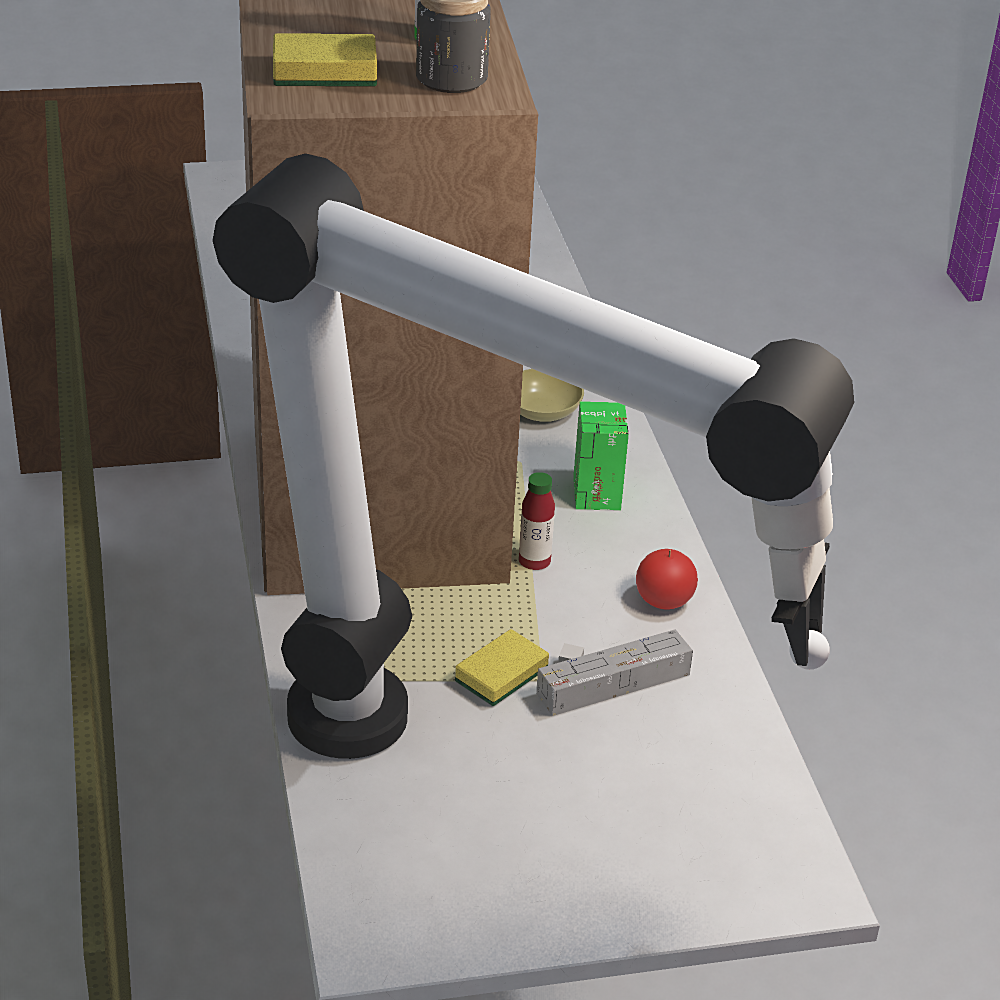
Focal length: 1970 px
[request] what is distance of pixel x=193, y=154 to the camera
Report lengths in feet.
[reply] 12.3
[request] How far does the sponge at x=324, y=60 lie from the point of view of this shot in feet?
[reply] 7.1
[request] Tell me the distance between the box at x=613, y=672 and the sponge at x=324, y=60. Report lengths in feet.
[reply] 2.6
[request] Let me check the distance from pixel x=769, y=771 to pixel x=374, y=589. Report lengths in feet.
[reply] 1.7
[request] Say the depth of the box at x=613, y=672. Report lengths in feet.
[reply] 7.7
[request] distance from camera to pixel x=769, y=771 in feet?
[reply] 7.5
